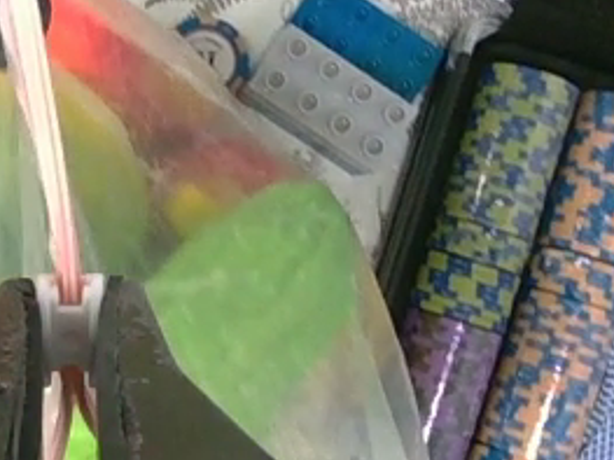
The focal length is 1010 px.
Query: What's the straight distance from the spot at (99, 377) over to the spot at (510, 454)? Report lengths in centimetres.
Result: Around 35.4 centimetres, point to point.
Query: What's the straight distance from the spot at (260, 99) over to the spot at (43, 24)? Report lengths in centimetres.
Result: Around 27.1 centimetres, point to point.
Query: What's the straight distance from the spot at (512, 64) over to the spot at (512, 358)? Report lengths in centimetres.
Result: Around 12.0 centimetres, point to point.
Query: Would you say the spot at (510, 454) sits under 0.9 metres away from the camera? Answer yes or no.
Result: Yes.
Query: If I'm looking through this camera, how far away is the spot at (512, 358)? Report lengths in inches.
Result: 17.5 inches from the camera.
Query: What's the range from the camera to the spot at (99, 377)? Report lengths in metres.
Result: Its depth is about 0.103 metres.
